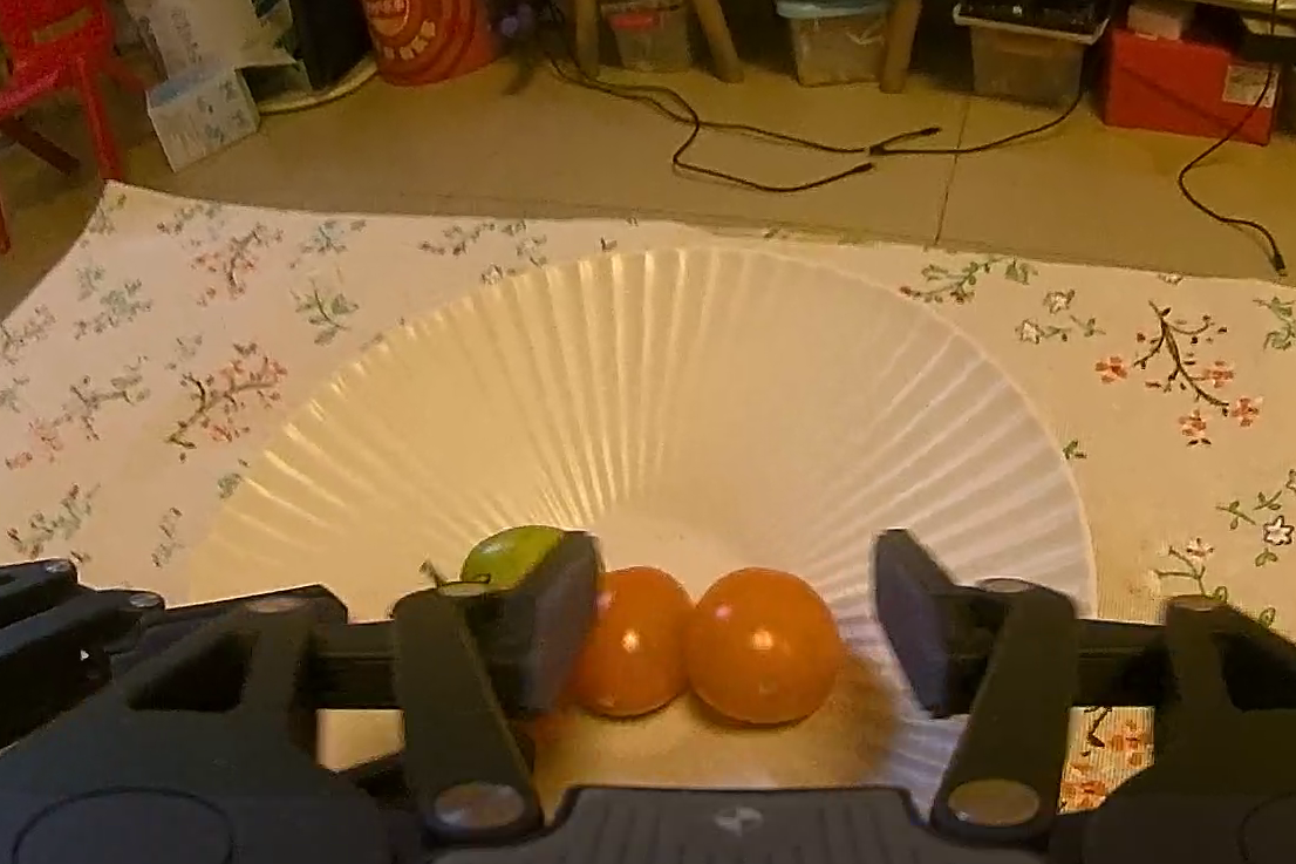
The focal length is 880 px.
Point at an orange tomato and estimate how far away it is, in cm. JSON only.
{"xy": [764, 653], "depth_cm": 16.4}
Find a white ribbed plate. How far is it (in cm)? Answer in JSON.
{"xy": [713, 409], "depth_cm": 23.9}
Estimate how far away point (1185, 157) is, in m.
0.929
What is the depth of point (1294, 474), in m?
0.210
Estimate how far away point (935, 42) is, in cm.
107.2
